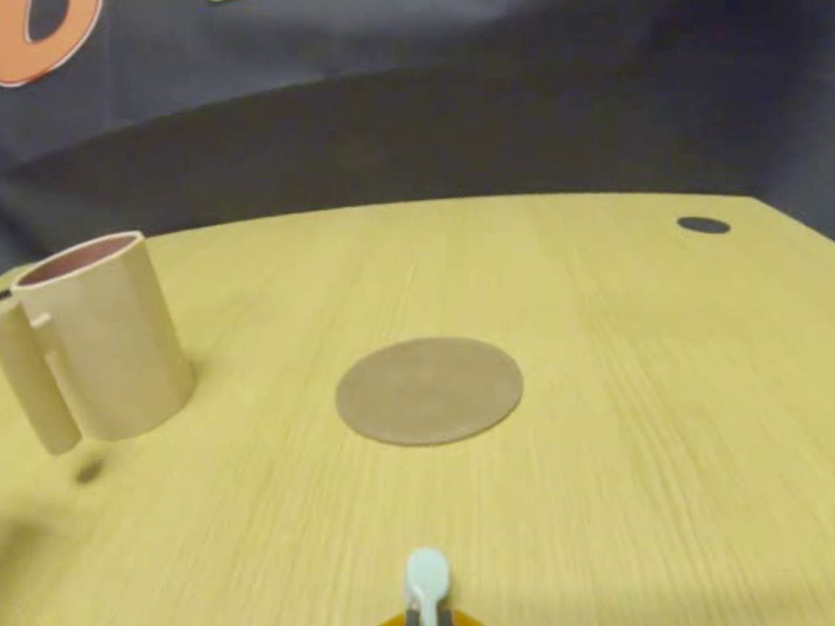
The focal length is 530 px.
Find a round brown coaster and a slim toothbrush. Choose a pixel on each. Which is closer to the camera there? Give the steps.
Round brown coaster: at (430, 391), depth ≈ 25.3 cm
Slim toothbrush: at (426, 581), depth ≈ 15.0 cm
Compare the depths: 15.0 < 25.3
Closer to the camera: slim toothbrush
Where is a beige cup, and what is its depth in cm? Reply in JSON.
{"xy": [106, 336], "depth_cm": 21.0}
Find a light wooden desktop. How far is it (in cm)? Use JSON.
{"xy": [732, 473], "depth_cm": 18.5}
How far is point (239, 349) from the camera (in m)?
0.315
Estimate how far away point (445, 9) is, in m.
0.441
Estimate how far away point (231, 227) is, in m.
0.615
